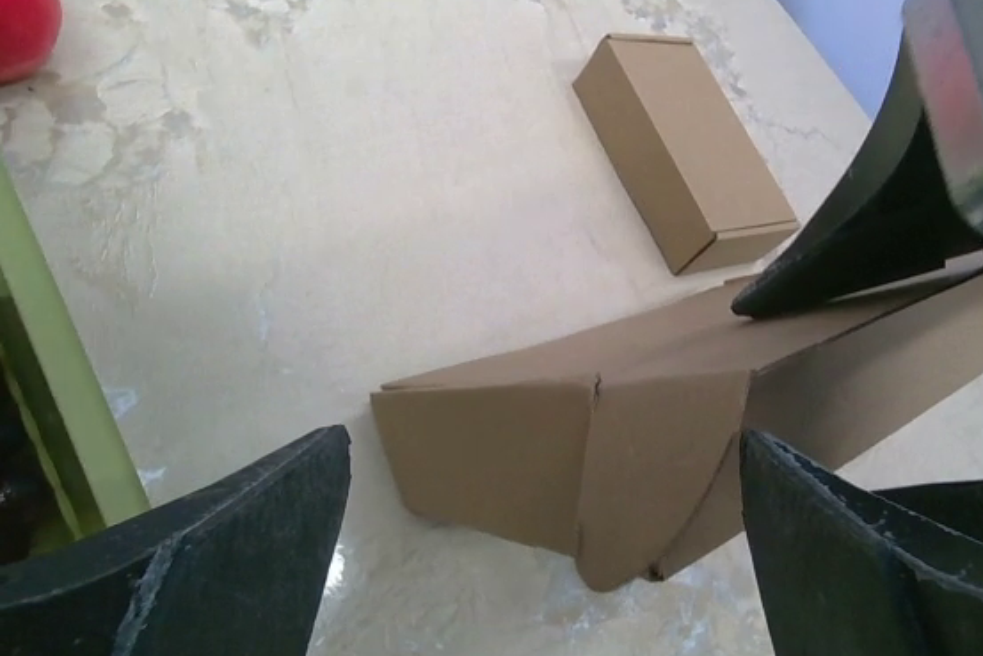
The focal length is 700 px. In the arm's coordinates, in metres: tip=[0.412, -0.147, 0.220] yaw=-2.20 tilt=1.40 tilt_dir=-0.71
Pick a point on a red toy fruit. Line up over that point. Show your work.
Red toy fruit: at (29, 50)
Spot straight below the gripper: (361, 603)
Error right in the picture ~ -0.198 m
Error up in the picture ~ 0.229 m
Picture right, in the arm's axes = (cos(yaw), sin(yaw)) = (cos(-2.20), sin(-2.20)) = (-0.589, -0.808)
Picture up, in the arm's axes = (-sin(yaw), cos(yaw)) = (0.808, -0.589)
Move = error right * picture right + error up * picture up = -0.198 * (-0.589, -0.808) + 0.229 * (0.808, -0.589) = (0.302, 0.025) m
Target = tip + move = (0.412, -0.147) + (0.302, 0.025) = (0.714, -0.122) m
Length of the move = sqrt(0.302**2 + 0.025**2) = 0.303 m
Already lined up (within 0.02 m)? 0.303 >= 0.02, so no
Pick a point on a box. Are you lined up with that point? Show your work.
Box: at (708, 200)
Spot straight below the gripper: (361, 603)
Error right in the picture ~ 0.183 m
Error up in the picture ~ 0.264 m
Picture right, in the arm's axes = (cos(yaw), sin(yaw)) = (cos(-2.20), sin(-2.20)) = (-0.589, -0.808)
Picture up, in the arm's axes = (-sin(yaw), cos(yaw)) = (0.808, -0.589)
Move = error right * picture right + error up * picture up = 0.183 * (-0.589, -0.808) + 0.264 * (0.808, -0.589) = (0.106, -0.303) m
Target = tip + move = (0.412, -0.147) + (0.106, -0.303) = (0.518, -0.450) m
Length of the move = sqrt(0.106**2 + (-0.303)**2) = 0.321 m
Lined up (within 0.02 m)? 0.321 >= 0.02, so no
